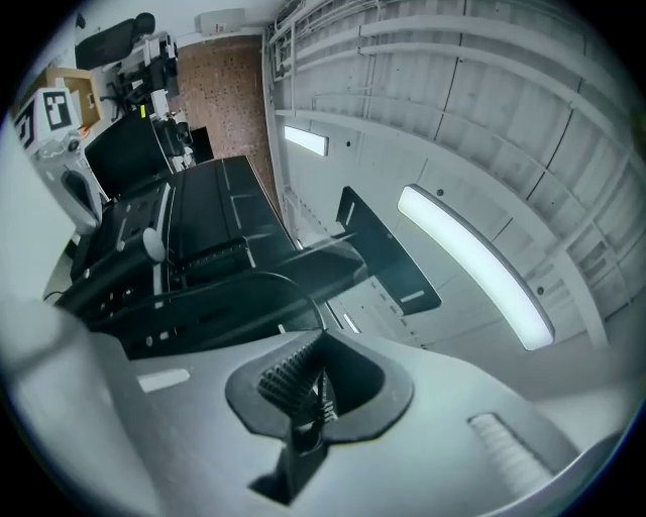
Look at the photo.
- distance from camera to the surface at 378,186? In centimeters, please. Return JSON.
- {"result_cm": 143.3}
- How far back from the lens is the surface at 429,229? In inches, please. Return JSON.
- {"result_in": 29.6}
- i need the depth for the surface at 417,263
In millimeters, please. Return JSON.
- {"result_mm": 1381}
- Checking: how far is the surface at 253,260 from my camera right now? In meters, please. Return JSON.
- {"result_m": 0.284}
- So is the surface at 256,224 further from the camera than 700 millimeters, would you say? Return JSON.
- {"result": false}
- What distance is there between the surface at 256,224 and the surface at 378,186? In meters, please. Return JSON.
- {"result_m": 1.445}
